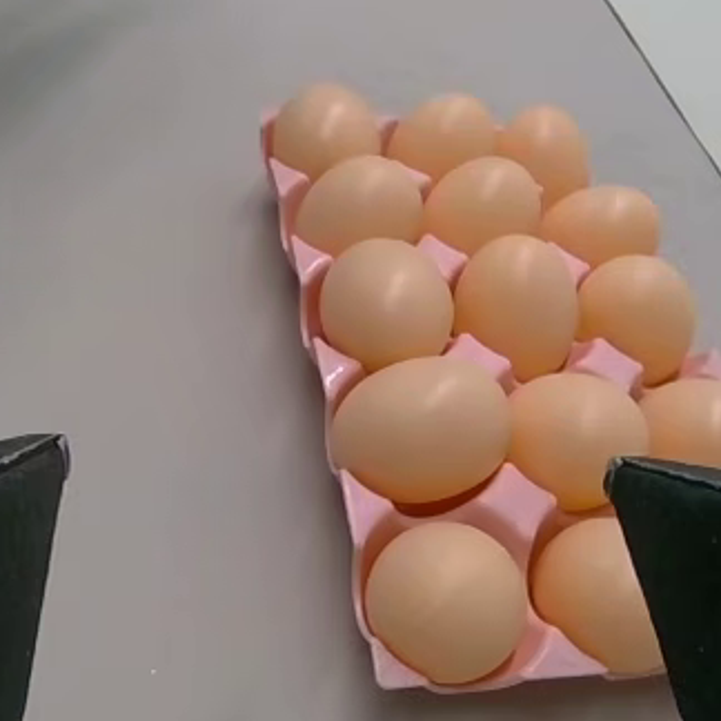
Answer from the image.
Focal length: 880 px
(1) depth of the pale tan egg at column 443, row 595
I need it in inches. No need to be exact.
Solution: Approximately 8 in.
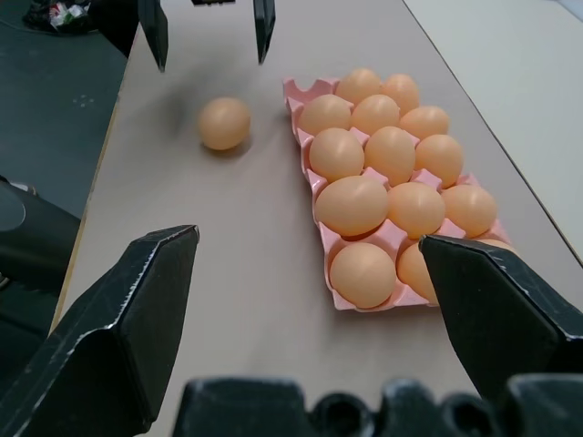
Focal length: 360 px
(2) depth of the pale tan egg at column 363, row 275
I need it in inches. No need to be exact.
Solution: Approximately 8 in.
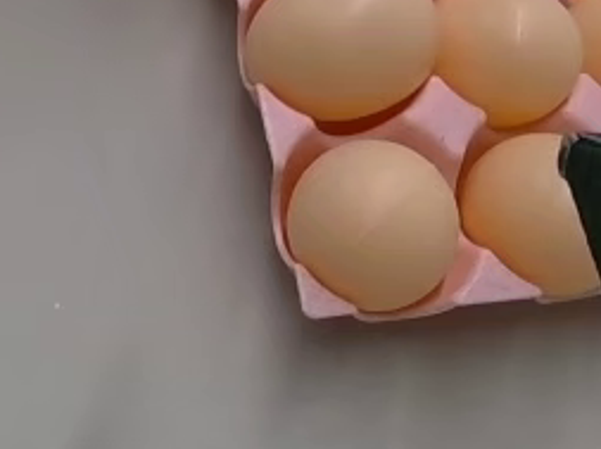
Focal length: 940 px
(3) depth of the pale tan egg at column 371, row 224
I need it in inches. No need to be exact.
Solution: Approximately 8 in.
